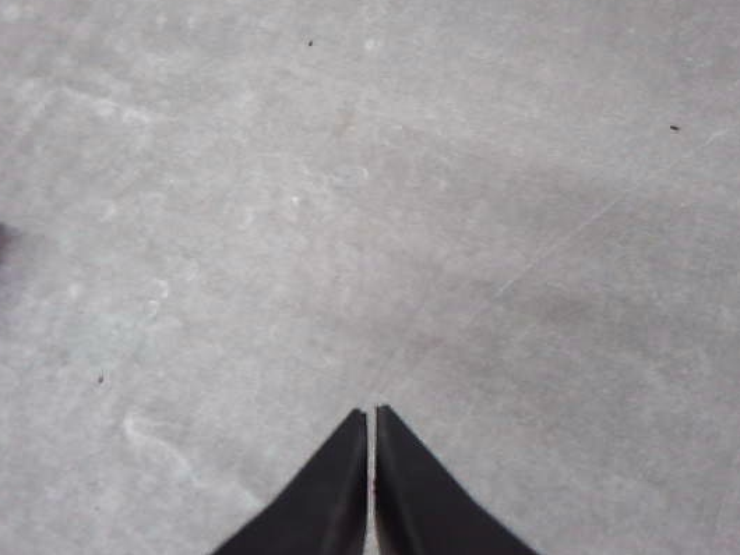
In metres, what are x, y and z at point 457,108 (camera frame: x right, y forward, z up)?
(0.052, 0.379, 0.102)

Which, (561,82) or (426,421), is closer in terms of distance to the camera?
(426,421)

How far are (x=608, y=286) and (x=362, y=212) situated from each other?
0.458 feet

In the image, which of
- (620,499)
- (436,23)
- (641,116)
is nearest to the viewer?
(620,499)

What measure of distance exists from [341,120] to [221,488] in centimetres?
22.0

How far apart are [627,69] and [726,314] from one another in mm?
155

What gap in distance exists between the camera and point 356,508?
9.6 centimetres

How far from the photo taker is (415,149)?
1.221 ft

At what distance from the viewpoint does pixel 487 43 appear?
0.393 m

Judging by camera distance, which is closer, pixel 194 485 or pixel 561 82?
pixel 194 485

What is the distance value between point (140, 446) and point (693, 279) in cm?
30.0

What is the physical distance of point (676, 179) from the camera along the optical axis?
0.351 metres

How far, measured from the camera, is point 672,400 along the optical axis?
31.2 centimetres

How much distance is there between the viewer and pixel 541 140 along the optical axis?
367mm

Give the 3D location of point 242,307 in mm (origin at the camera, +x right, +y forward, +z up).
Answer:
(-71, 349, -17)

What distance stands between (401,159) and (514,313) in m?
0.112

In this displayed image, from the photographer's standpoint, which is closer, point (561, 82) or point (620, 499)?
point (620, 499)

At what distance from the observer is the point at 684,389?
0.313m

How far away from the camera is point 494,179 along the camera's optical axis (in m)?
0.361

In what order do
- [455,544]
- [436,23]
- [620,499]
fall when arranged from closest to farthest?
[455,544], [620,499], [436,23]

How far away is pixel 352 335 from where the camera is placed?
0.338 meters

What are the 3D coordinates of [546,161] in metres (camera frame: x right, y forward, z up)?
(0.101, 0.362, 0.067)

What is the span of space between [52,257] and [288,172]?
0.478 feet
